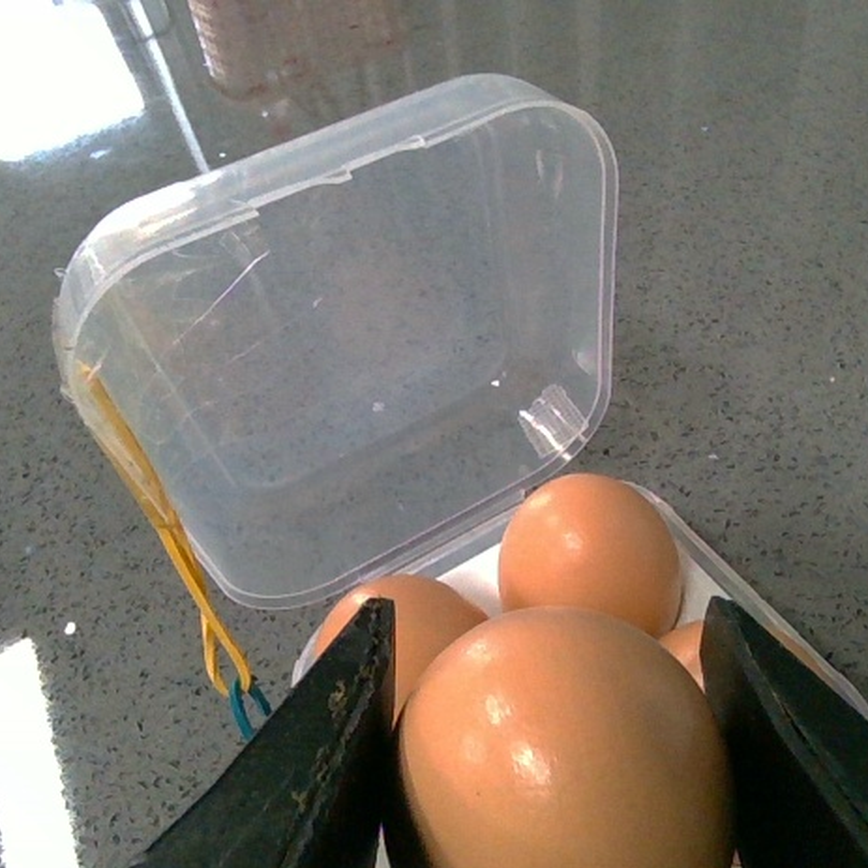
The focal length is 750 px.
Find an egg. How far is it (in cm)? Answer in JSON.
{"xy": [567, 777], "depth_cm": 7.1}
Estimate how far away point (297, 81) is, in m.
0.570
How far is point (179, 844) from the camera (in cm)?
5.9
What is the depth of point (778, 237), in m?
0.329
